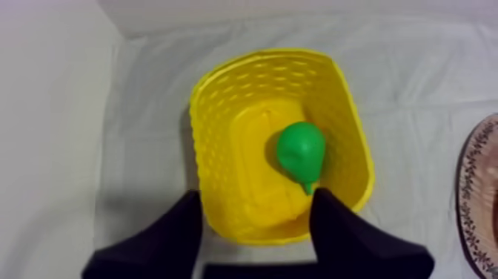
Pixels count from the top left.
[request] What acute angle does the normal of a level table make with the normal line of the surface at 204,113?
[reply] 80°
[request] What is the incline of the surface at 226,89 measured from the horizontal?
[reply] 85°
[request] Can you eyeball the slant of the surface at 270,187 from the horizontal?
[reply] 1°
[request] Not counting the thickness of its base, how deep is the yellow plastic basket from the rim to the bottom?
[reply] 110 mm
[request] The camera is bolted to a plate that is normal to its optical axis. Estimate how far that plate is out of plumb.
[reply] 69°
